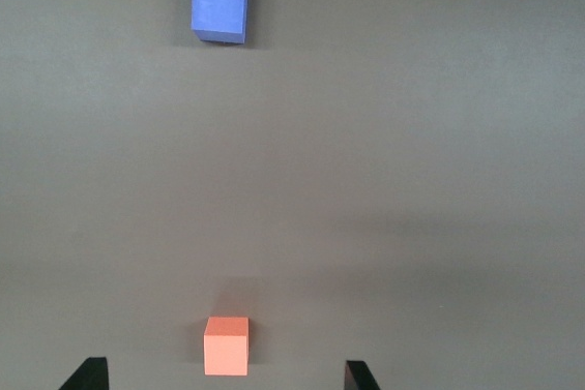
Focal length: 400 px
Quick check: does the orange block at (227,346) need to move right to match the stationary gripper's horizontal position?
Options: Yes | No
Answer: Yes
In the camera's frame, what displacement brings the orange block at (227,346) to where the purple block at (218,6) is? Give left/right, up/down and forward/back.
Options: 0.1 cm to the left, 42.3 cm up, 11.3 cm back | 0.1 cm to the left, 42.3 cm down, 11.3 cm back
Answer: 0.1 cm to the left, 42.3 cm up, 11.3 cm back
